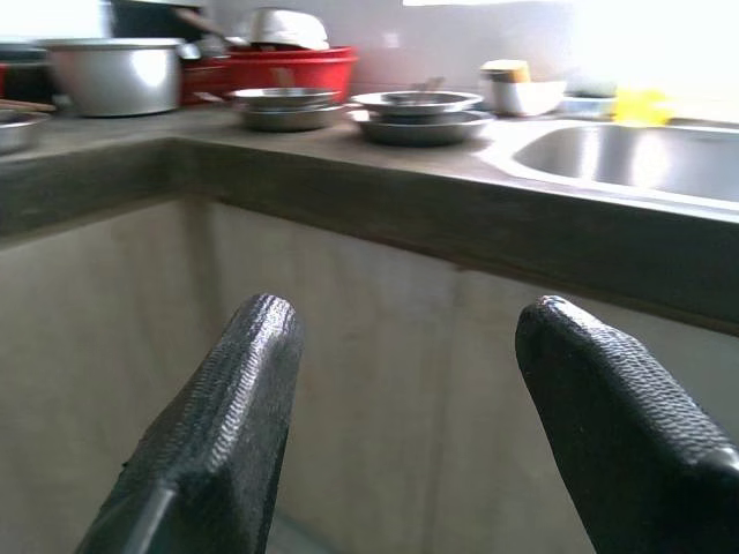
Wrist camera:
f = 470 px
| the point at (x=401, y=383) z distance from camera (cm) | 58.9 |
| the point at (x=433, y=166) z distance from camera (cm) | 45.9 |
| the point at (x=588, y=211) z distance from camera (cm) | 36.6 |
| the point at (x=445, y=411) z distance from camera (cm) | 56.4 |
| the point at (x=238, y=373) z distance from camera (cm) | 6.9 |
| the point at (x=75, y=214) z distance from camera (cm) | 55.2 |
